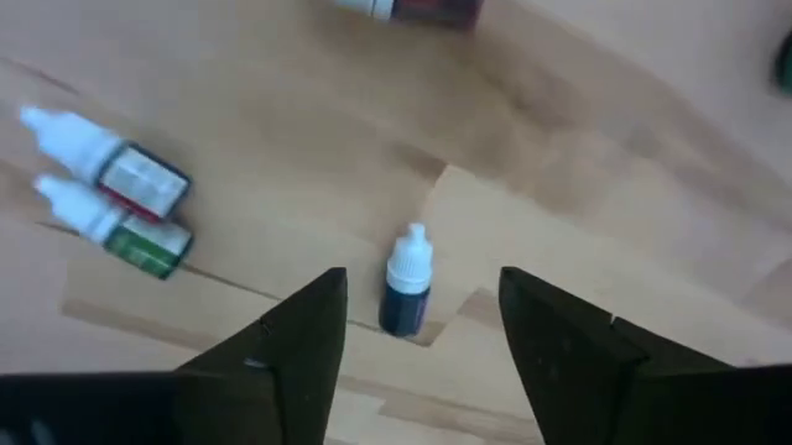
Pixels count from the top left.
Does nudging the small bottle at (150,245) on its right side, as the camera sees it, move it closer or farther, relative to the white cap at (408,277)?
Farther
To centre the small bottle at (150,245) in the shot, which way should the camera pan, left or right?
Left
